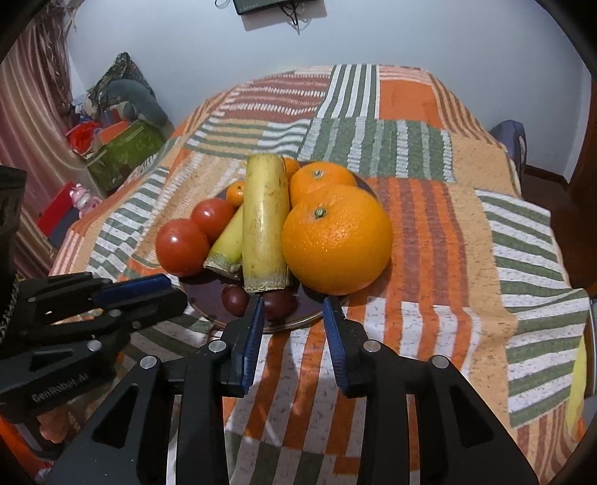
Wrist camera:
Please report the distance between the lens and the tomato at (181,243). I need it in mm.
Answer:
167 mm
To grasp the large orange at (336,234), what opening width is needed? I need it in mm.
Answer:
63 mm
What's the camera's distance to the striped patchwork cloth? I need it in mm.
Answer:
130 mm
